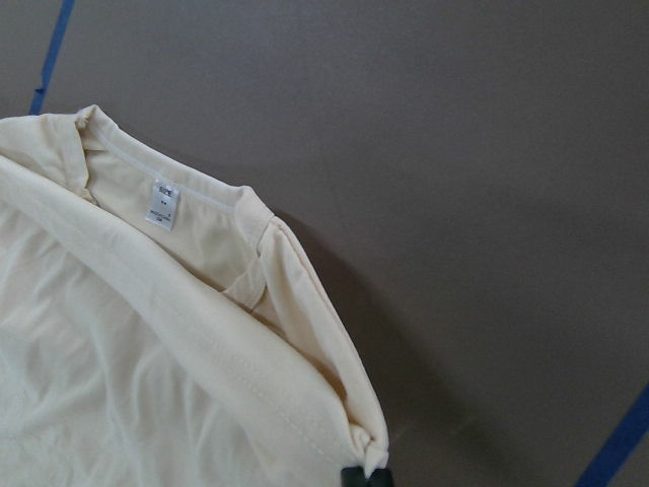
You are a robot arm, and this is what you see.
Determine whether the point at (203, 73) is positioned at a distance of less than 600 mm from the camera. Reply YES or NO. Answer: YES
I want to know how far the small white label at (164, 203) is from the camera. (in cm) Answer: 26.6 cm
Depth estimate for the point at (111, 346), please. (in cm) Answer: 28.8 cm
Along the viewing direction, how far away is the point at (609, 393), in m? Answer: 0.204 m
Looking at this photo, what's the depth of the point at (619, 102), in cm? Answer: 19.8 cm
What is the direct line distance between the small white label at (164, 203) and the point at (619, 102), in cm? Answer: 22.9 cm
